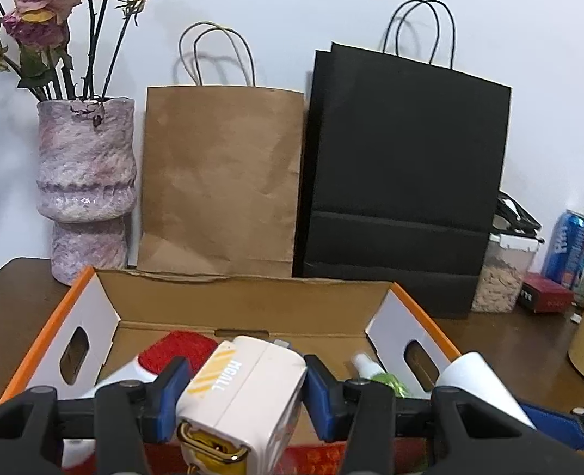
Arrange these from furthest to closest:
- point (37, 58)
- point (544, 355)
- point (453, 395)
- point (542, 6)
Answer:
point (542, 6) → point (544, 355) → point (37, 58) → point (453, 395)

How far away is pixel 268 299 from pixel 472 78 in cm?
37.0

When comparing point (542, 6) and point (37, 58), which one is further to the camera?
point (542, 6)

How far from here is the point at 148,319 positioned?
0.406 metres

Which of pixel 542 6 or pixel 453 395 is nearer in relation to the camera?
pixel 453 395

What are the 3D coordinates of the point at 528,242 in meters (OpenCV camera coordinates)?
(0.346, 0.002, 0.521)

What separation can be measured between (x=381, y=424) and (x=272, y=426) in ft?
0.138

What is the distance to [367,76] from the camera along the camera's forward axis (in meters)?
0.443

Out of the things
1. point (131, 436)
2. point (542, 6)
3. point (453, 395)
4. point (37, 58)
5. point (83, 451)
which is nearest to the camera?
point (131, 436)

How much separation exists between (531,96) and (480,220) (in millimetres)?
280

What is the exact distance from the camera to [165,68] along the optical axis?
506mm

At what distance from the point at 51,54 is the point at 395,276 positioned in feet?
1.619

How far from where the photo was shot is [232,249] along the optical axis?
506 mm

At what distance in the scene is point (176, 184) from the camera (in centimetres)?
50.2

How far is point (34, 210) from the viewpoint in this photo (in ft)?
1.771

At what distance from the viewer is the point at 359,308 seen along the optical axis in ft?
1.459

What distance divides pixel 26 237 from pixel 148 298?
321mm

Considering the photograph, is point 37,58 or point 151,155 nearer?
point 37,58

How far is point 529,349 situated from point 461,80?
35.8 cm

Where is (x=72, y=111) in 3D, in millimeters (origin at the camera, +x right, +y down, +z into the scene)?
(-239, -144, 389)

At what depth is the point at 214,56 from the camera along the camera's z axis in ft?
1.674

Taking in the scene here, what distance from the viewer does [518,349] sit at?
465mm

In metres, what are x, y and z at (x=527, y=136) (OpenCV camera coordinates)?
(0.406, -0.176, 0.597)
